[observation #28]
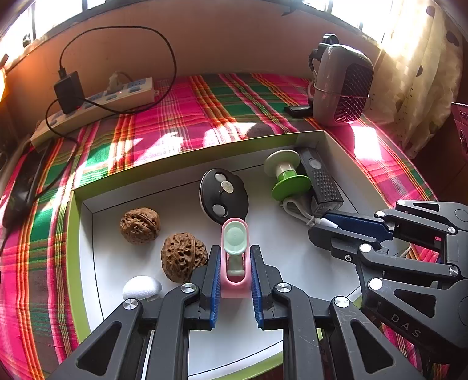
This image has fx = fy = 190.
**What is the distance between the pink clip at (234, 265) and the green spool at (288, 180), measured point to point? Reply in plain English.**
Between the pink clip at (234, 265) and the green spool at (288, 180), the distance is 0.07 meters.

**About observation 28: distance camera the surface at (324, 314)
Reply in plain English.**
The z-distance from the camera to the surface at (324, 314) is 0.06 meters.

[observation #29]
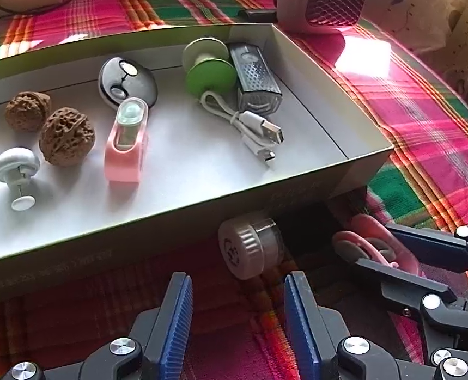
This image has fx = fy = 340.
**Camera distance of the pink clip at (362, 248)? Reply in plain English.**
Along the camera's viewing axis, the pink clip at (362, 248) is 0.16 meters out.

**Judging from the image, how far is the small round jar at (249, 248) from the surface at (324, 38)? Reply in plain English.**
Measured point to point, the small round jar at (249, 248) and the surface at (324, 38) are 0.31 meters apart.

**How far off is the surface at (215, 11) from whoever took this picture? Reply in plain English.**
The range from the camera to the surface at (215, 11) is 0.34 meters.

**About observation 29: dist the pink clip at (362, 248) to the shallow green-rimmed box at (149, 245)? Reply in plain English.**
The direct distance between the pink clip at (362, 248) and the shallow green-rimmed box at (149, 245) works out to 0.10 meters.

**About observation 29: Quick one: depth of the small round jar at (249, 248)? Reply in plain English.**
From where the picture was taken, the small round jar at (249, 248) is about 0.13 meters away.

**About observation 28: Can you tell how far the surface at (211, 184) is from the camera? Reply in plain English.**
The z-distance from the camera to the surface at (211, 184) is 0.13 meters.

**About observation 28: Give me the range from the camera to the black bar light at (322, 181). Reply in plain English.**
The distance between the lens and the black bar light at (322, 181) is 0.15 meters.

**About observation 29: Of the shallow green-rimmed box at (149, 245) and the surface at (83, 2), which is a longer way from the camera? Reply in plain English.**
Given the shallow green-rimmed box at (149, 245) and the surface at (83, 2), the farther one from the lens is the surface at (83, 2).

